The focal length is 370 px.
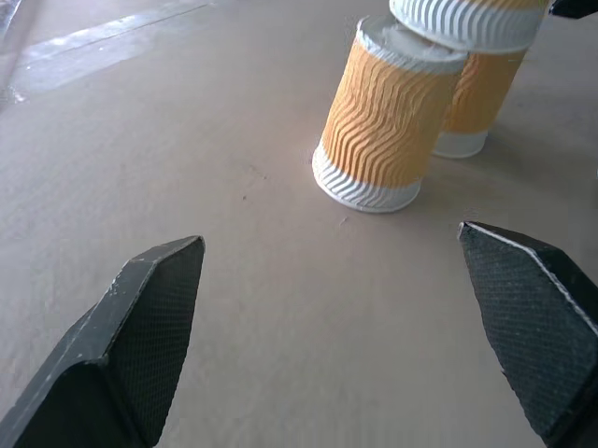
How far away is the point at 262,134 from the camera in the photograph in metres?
0.25

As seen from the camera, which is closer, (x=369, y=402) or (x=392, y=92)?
(x=369, y=402)

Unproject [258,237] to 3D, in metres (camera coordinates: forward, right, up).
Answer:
(0.190, -0.021, -0.005)

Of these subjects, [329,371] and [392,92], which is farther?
[392,92]

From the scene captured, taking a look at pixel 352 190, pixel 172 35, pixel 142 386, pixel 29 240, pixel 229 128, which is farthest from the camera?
pixel 172 35

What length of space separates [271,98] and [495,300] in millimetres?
234

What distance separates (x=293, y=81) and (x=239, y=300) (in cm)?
20.4

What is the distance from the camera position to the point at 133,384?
0.06 meters

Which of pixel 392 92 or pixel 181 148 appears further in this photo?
pixel 181 148

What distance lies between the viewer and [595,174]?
27.0 cm

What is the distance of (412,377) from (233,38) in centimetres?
31.9

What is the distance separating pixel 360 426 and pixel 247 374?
46 millimetres

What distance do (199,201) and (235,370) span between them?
3.72 inches

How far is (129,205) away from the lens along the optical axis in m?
0.19

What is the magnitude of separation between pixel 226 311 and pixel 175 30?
28.8cm

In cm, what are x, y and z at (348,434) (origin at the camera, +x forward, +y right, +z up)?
(13.3, 1.8, -7.5)

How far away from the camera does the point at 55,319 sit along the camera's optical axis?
14.6 centimetres

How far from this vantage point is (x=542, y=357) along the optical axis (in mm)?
69

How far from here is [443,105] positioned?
0.616 ft

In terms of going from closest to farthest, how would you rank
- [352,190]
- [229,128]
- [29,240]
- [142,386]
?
[142,386] → [29,240] → [352,190] → [229,128]

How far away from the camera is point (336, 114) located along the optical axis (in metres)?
0.21

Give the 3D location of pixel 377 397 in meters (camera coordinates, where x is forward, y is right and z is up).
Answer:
(0.144, 0.031, -0.066)

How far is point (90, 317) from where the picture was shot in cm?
6.2
